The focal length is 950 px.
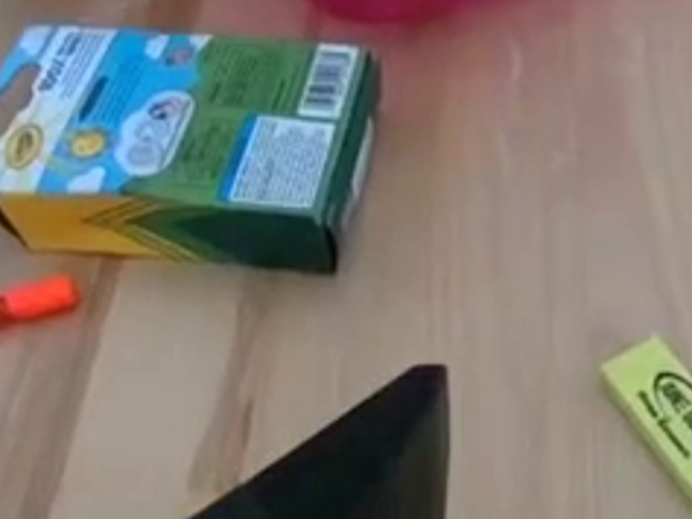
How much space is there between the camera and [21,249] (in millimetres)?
316

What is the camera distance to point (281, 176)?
0.28 meters

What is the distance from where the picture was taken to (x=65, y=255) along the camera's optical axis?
31.2 centimetres

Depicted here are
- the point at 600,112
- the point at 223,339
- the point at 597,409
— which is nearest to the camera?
the point at 597,409

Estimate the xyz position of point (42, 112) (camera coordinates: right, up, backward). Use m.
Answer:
(-0.090, 0.045, -0.309)

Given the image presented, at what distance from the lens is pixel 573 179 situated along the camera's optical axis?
300mm

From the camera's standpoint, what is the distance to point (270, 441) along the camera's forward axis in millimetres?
263

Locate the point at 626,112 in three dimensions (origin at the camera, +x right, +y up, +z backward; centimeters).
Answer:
(9.6, 5.1, -31.4)

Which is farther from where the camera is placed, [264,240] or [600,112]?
[600,112]

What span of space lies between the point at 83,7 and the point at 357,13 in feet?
0.36

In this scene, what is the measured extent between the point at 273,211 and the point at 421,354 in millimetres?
58

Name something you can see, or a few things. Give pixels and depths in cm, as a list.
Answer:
- small yellow eraser [681, 424]: 23.9 cm

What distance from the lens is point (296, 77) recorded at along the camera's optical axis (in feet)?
1.00

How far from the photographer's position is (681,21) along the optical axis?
0.34 metres

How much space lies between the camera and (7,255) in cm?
31.6

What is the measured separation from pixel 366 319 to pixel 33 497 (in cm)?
9.7

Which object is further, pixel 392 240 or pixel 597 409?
pixel 392 240

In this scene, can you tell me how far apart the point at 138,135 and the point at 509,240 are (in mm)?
115
